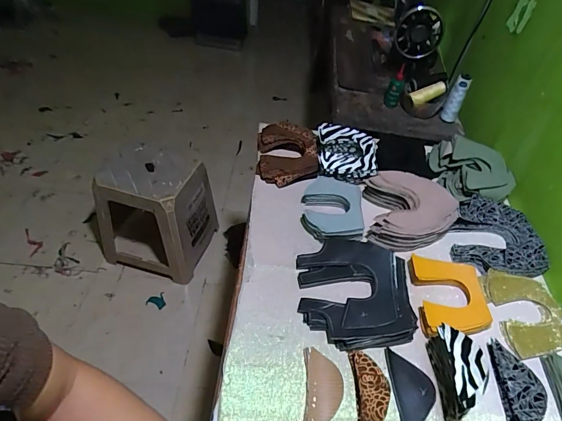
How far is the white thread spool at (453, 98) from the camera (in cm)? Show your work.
Edges: (467, 74), (445, 122)
Actual span ≈ 15.2 cm
Span in pixels = √((467 - 445)² + (122 - 74)²) = 53 px
Focal length ≈ 380 px
Distance = focal length · actual span / span in pixels = 380 · 15.2 / 53 = 109.0 cm
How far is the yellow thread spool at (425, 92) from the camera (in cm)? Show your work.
Edges: (411, 101), (447, 86)
Actual span ≈ 11.1 cm
Span in pixels = √((447 - 411)² + (101 - 86)²) = 39 px
Distance = focal length · actual span / span in pixels = 380 · 11.1 / 39 = 108.2 cm
